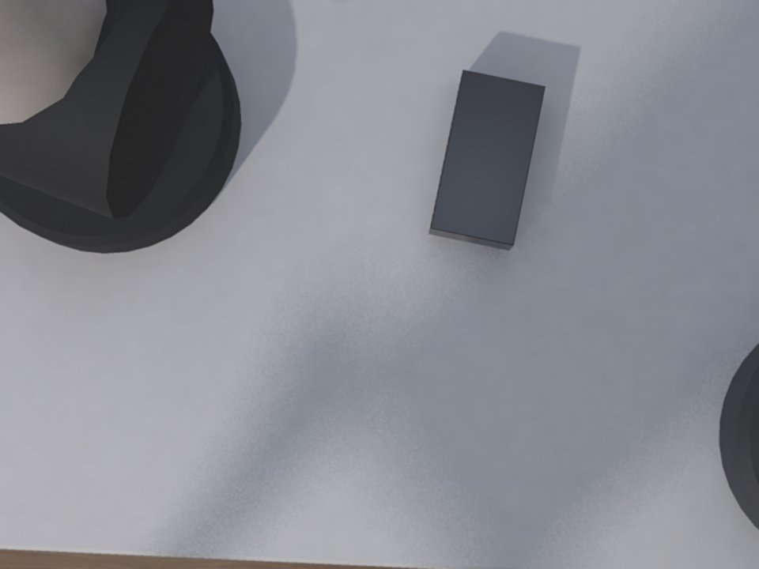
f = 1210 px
measured distance the block at x=487, y=160 to the point at x=482, y=206: 20mm
viewer distance to the block at x=487, y=160: 521mm
d(the point at x=220, y=25, the point at x=216, y=142): 70mm
the point at x=547, y=304 depth: 536mm
the point at x=220, y=25 z-depth: 547mm
estimated depth of the point at x=751, y=331: 535mm
measured distance the point at x=376, y=364 to the point at x=751, y=331: 166mm
the point at x=547, y=304 to the point at x=32, y=457 dist: 236mm
